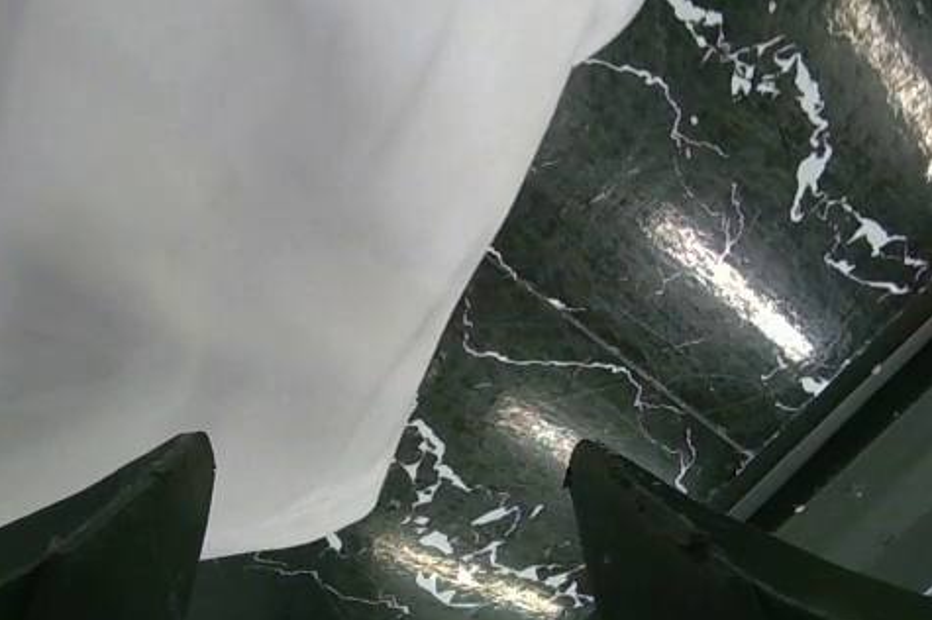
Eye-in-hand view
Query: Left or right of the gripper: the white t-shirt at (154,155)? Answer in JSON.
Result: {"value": "left"}
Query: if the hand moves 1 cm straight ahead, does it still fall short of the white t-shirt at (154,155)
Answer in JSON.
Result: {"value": true}
